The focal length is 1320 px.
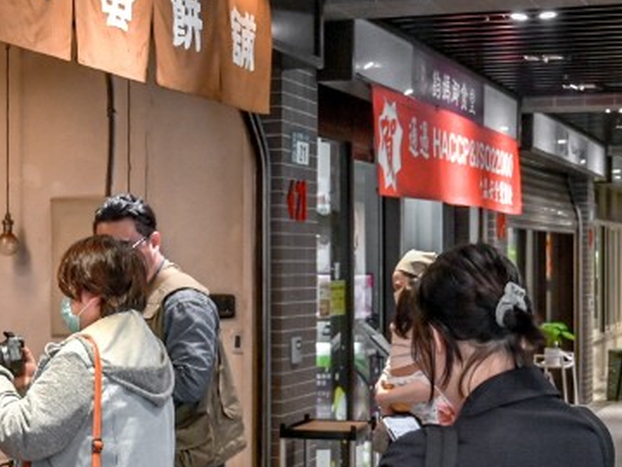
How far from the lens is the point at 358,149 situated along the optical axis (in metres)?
8.60

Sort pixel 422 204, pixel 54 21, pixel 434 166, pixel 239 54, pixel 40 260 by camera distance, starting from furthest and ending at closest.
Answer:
pixel 422 204 > pixel 434 166 > pixel 40 260 > pixel 239 54 > pixel 54 21

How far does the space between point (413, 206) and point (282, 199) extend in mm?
3750

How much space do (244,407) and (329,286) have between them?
153 centimetres

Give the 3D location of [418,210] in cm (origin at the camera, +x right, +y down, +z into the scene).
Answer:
(85, -18, 1048)

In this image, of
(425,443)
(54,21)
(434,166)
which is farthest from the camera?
(434,166)

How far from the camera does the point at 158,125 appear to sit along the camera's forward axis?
6.79 meters

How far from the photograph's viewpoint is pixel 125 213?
410 cm

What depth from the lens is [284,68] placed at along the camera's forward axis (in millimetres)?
6685

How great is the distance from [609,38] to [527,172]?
5224 mm

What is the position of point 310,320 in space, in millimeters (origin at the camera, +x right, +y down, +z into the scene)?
(-5, 467, 7032)

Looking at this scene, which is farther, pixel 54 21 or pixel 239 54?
pixel 239 54

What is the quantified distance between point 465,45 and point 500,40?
0.26 m

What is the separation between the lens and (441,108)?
903 centimetres

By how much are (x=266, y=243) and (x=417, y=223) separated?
3.93 metres

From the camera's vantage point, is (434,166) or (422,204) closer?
(434,166)

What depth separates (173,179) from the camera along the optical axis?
6.81 meters

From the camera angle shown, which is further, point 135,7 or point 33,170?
point 33,170

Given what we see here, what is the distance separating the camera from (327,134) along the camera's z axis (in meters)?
8.00

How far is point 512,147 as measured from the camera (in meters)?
10.9

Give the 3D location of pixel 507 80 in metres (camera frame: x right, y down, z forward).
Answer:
(1.57, -1.22, 10.66)

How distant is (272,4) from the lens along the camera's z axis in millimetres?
6262

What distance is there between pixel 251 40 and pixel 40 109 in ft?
4.72
